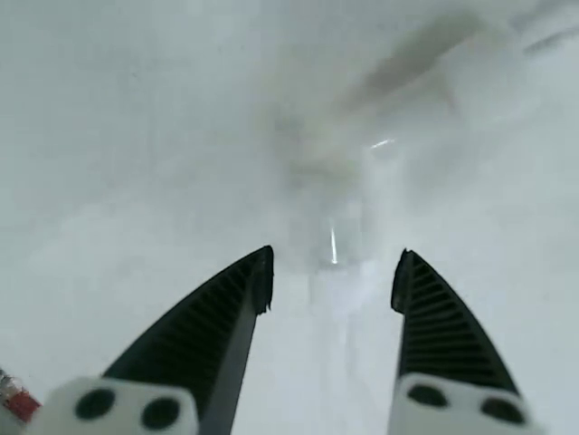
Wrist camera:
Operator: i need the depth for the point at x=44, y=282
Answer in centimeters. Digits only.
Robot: 20.0
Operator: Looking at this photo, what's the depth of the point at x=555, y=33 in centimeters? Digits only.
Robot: 12.2
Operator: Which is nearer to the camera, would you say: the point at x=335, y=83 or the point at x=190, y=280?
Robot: point at x=335, y=83
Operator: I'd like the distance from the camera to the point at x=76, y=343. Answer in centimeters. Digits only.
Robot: 21.3
